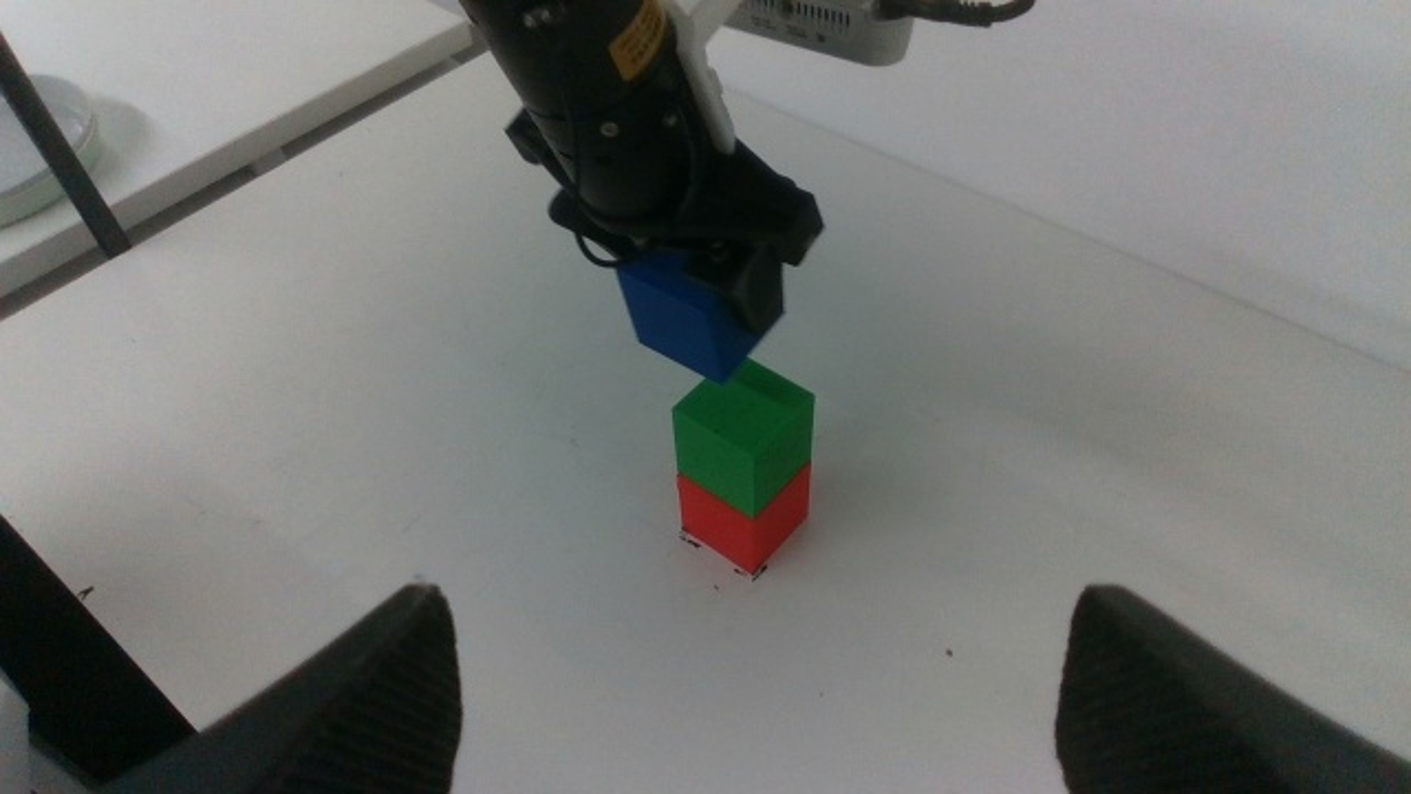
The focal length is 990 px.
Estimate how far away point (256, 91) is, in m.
0.850
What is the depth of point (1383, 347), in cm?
61.7
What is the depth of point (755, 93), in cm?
83.9
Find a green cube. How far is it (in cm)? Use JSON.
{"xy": [741, 420], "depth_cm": 46.5}
